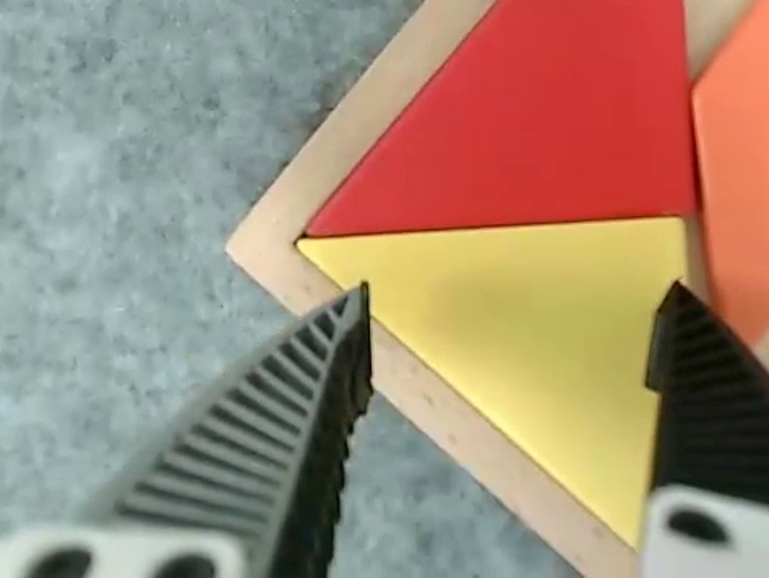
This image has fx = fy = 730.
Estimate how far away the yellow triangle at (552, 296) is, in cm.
12.8
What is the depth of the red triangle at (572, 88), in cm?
12.3
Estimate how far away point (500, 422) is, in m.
0.131
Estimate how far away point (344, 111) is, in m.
0.130
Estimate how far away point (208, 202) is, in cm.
14.3
